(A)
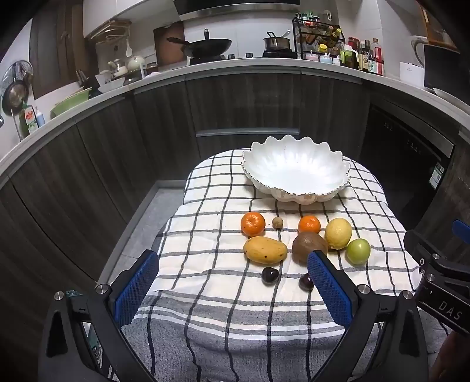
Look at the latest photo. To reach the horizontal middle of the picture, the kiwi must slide left.
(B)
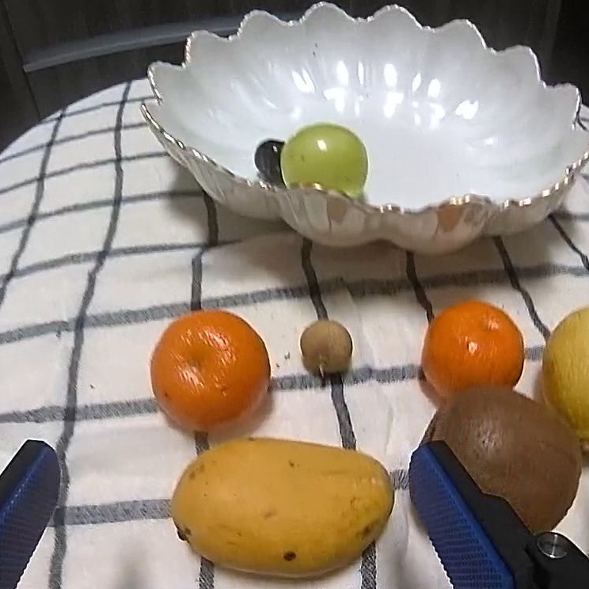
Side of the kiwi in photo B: right.
